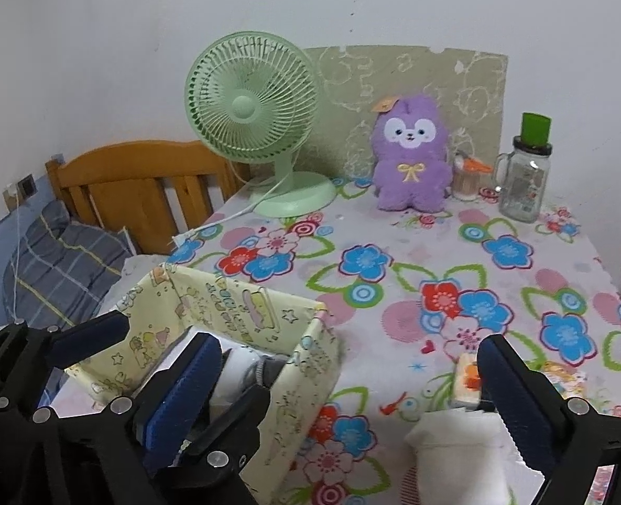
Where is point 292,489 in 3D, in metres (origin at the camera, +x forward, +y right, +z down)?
(0.213, -0.021, 0.193)

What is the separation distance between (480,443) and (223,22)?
32.21 inches

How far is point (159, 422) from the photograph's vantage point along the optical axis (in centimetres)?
6.9

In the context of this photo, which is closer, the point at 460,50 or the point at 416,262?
the point at 416,262

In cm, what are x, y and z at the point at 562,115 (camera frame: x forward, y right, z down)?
(45.6, 49.6, -27.7)

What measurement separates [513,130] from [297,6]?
0.505 m

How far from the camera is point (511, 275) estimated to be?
0.378 m

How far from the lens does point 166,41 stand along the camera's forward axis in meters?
0.612

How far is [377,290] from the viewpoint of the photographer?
397mm

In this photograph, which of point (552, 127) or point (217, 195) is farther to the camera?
point (217, 195)

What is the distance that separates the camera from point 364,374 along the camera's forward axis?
0.301m

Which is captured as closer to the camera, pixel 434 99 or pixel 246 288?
pixel 246 288

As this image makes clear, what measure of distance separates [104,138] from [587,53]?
1289 millimetres

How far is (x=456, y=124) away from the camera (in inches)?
21.89

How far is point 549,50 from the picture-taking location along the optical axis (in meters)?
0.395

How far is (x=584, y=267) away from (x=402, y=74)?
0.476 m

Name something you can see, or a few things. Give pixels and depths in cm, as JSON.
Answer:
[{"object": "flowered tablecloth", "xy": [482, 255], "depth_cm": 42.1}, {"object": "folded white cloth", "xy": [459, 462], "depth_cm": 18.9}]

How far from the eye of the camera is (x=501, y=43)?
1.410 ft
